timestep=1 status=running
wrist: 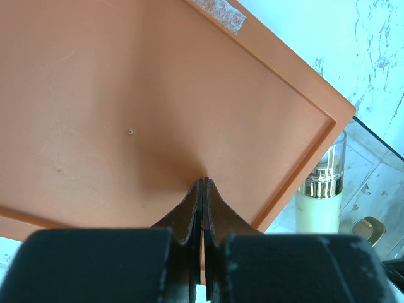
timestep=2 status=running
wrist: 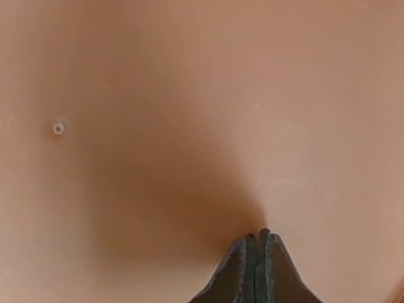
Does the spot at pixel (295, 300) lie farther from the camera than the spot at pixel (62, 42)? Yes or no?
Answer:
No.
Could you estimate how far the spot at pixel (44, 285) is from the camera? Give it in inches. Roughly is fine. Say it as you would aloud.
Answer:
Six inches.
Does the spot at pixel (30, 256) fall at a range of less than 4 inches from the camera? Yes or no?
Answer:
No.
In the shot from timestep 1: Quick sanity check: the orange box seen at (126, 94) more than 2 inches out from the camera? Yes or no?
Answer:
Yes.
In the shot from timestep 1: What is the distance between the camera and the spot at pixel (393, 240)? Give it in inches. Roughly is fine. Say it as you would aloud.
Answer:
Nineteen inches.
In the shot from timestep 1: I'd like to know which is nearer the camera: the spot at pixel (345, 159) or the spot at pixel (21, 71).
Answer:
The spot at pixel (21, 71).
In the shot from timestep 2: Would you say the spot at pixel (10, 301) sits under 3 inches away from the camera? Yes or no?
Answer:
No.
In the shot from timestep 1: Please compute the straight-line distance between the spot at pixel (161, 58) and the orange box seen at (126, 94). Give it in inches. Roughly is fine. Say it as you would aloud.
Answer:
One inch.
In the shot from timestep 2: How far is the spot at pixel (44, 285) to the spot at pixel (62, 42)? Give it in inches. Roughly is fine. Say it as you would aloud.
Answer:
Two inches.
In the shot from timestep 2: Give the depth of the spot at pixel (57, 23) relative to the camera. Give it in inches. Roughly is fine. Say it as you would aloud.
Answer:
Five inches.
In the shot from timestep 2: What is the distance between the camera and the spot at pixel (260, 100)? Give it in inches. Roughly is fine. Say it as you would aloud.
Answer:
Five inches.
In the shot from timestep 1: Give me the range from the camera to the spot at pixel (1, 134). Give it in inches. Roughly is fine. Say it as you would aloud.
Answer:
Four inches.
